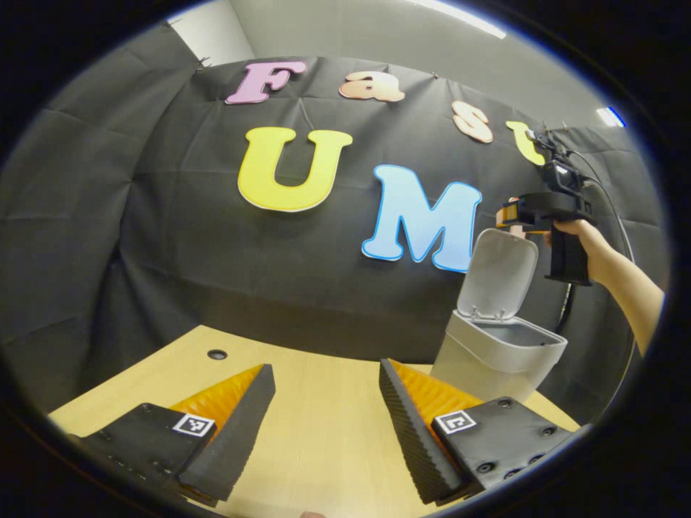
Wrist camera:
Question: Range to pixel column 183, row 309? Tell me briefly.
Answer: The camera sees pixel column 183, row 309 at a depth of 64.8 cm.

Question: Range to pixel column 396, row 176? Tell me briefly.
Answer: The camera sees pixel column 396, row 176 at a depth of 66.8 cm.

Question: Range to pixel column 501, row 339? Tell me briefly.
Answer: The camera sees pixel column 501, row 339 at a depth of 43.7 cm.

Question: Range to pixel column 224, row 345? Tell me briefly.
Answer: The camera sees pixel column 224, row 345 at a depth of 58.9 cm.

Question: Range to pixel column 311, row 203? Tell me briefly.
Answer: The camera sees pixel column 311, row 203 at a depth of 66.1 cm.

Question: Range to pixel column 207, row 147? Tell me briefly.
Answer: The camera sees pixel column 207, row 147 at a depth of 62.8 cm.

